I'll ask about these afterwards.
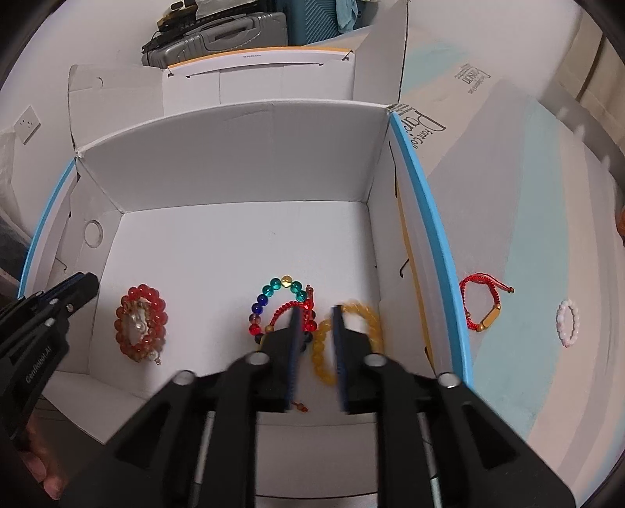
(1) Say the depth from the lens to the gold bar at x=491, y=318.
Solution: 19.4 cm
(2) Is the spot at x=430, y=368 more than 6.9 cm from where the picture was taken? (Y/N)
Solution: Y
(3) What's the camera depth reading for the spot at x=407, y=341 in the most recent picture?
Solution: 14.3 cm
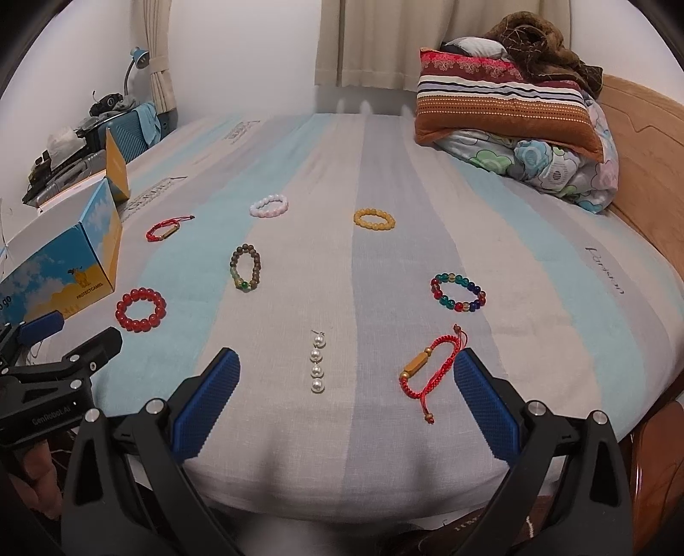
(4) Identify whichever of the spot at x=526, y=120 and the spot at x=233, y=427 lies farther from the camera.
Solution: the spot at x=526, y=120
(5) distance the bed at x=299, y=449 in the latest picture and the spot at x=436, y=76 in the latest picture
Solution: 106.9 cm
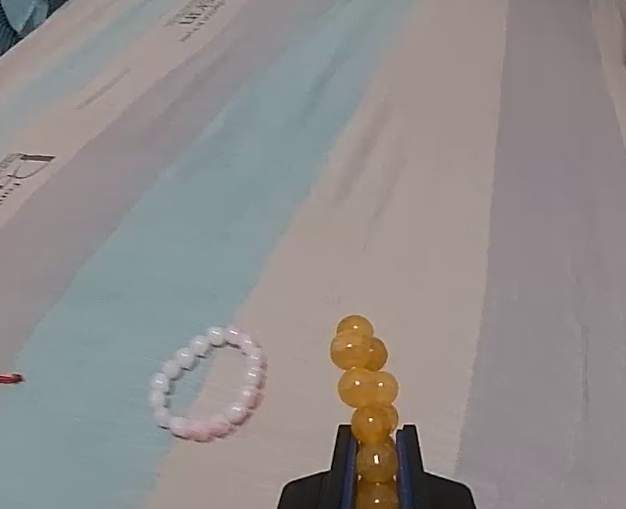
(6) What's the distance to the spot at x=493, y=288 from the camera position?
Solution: 30.7 cm
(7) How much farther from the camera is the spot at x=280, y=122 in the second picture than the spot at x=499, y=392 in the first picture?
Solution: 80.9 cm
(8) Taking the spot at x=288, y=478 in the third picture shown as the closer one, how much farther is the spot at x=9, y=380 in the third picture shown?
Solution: 5.3 cm
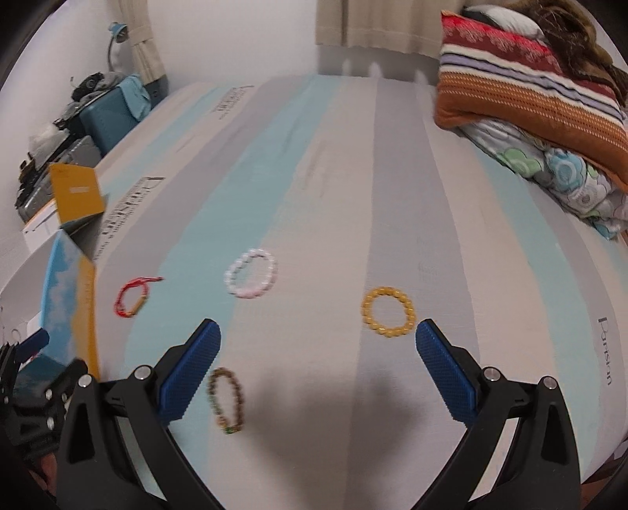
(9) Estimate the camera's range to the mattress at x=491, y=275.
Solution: 29.6 cm
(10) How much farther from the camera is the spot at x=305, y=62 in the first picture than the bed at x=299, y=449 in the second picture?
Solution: 13.0 cm
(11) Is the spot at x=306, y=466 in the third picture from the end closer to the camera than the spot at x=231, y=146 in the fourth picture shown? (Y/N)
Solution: Y
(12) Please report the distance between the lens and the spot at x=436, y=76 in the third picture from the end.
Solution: 70.0 cm
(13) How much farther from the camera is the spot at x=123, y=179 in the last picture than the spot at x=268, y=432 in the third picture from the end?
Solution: 31.4 cm
